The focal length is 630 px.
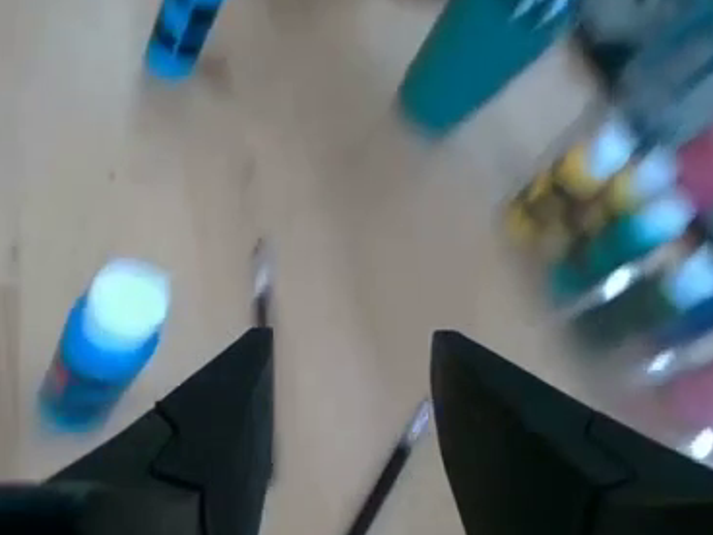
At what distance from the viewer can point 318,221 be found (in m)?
0.410

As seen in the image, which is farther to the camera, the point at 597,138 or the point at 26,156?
the point at 597,138

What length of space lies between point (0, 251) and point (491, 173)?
38.5 cm

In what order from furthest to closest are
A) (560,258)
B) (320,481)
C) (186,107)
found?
(560,258)
(186,107)
(320,481)

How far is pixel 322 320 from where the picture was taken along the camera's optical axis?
372 millimetres

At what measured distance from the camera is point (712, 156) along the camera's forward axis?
18.24 inches

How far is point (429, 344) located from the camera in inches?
16.00

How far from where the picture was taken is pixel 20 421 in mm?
260

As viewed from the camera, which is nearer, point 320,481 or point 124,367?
point 124,367

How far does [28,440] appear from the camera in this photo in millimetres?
258

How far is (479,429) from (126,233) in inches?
11.30

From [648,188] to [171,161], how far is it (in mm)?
326

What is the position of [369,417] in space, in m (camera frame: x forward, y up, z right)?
(0.355, -0.083, 0.006)

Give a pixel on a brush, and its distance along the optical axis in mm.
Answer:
(376, 497), 326 mm

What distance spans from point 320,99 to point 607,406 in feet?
0.996

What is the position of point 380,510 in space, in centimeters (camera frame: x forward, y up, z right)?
(33.0, -12.5, 1.2)

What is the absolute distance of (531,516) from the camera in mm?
73

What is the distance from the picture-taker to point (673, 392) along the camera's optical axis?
1.628 ft
